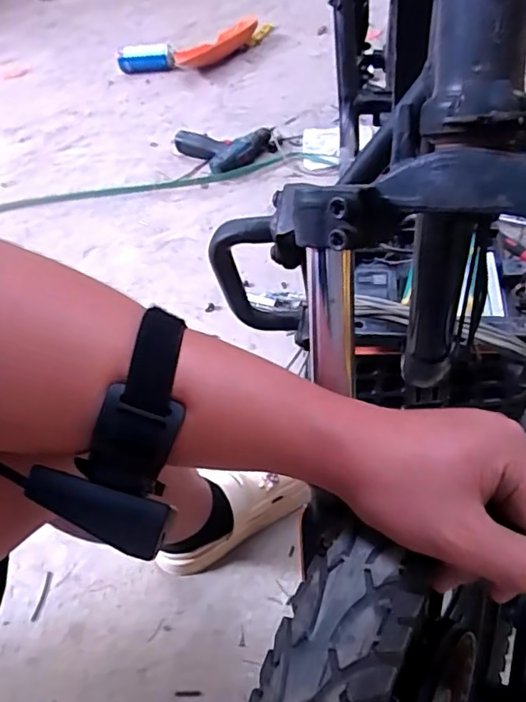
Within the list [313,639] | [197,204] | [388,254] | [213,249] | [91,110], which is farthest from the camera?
[91,110]

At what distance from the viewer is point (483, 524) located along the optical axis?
0.763 ft

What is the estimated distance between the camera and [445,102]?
269 mm

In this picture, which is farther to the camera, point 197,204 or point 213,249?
point 197,204

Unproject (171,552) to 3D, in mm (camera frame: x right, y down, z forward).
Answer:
(-124, 282, 767)

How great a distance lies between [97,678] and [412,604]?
0.63 metres

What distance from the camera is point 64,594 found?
0.81 metres

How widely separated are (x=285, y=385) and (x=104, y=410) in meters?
0.09

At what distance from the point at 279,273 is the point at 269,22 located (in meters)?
1.18

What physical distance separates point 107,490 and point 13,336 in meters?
0.09

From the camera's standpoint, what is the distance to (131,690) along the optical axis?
0.70m

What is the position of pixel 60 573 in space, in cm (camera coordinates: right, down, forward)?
(-29.4, 33.1, 83.2)

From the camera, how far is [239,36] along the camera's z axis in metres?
1.87

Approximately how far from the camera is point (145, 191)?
142.7 cm

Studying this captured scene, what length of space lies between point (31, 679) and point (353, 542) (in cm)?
67.0

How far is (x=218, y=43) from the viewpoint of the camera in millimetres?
1891

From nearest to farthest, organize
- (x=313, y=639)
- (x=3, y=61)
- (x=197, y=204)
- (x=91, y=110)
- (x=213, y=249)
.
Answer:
(x=313, y=639), (x=213, y=249), (x=197, y=204), (x=91, y=110), (x=3, y=61)

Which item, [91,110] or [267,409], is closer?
[267,409]

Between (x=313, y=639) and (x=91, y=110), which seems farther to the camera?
(x=91, y=110)

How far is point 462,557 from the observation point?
235 millimetres

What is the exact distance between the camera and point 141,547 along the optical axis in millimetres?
280

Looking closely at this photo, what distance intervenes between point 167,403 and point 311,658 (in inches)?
5.25

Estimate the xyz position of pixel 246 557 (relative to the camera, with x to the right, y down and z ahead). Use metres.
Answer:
(-0.022, 0.302, 0.789)
